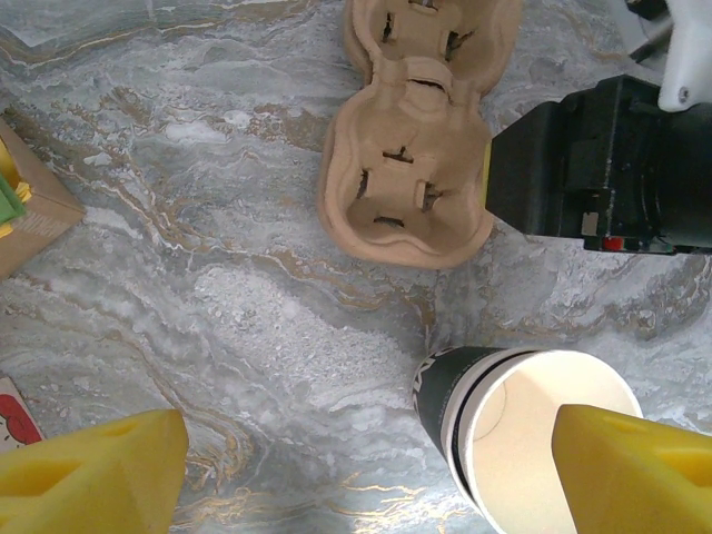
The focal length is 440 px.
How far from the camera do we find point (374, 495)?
30.1 centimetres

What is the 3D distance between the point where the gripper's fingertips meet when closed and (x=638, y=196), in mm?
145

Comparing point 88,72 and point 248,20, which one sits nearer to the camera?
point 88,72

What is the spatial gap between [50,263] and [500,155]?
0.277 metres

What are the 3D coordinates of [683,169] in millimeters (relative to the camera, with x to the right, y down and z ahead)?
(116, -35, 155)

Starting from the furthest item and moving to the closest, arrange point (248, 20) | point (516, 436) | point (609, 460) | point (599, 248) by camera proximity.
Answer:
1. point (248, 20)
2. point (516, 436)
3. point (599, 248)
4. point (609, 460)

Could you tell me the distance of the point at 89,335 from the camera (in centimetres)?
27.5

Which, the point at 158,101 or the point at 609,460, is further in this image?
the point at 158,101

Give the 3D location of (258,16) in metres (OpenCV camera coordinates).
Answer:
(-0.073, -0.178, 0.307)

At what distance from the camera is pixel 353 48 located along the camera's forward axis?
296 mm

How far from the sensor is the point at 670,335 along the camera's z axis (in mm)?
349

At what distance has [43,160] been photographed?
0.276 m

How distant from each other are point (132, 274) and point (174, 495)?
226 mm

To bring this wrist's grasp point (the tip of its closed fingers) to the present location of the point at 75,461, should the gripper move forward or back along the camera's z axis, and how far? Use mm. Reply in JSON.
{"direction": "back", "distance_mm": 23}

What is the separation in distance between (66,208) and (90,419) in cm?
13.2

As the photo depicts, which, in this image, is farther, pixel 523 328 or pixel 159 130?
pixel 523 328

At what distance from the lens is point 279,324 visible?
11.67 inches

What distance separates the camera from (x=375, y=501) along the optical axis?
30.0 centimetres

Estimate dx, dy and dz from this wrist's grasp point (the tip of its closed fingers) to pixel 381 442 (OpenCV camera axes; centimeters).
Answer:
(1.2, 8.7, 21.1)

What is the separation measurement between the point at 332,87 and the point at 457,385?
22.2 cm

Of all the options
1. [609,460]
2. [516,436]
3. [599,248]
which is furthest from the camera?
[516,436]

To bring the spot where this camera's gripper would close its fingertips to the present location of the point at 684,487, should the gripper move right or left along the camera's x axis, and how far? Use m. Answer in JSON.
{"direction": "right", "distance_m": 0.043}

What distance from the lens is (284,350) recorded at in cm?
29.6

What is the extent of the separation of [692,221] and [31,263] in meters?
0.348

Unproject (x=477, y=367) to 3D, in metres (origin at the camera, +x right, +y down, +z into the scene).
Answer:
(0.056, 0.049, 0.212)

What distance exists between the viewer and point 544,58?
345 millimetres

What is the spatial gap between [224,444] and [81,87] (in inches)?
9.95
